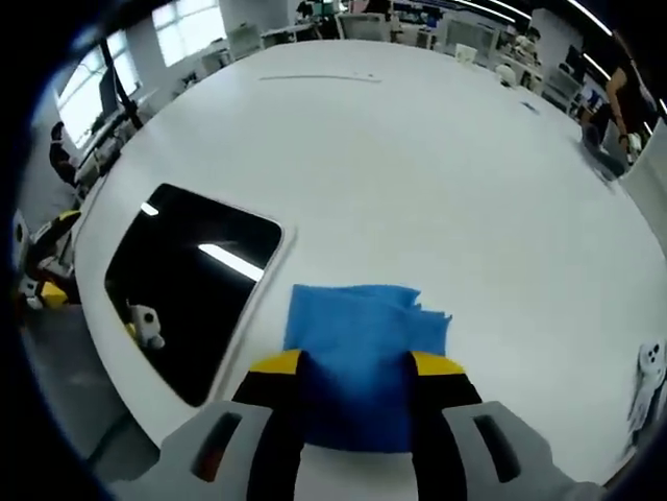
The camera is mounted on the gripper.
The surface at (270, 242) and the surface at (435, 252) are 122 mm apart.
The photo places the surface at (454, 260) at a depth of 151 mm.
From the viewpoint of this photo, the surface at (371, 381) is 97 mm away.
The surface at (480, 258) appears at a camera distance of 151 mm.
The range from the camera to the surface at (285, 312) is 138 mm.
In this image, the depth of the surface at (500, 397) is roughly 103 mm.
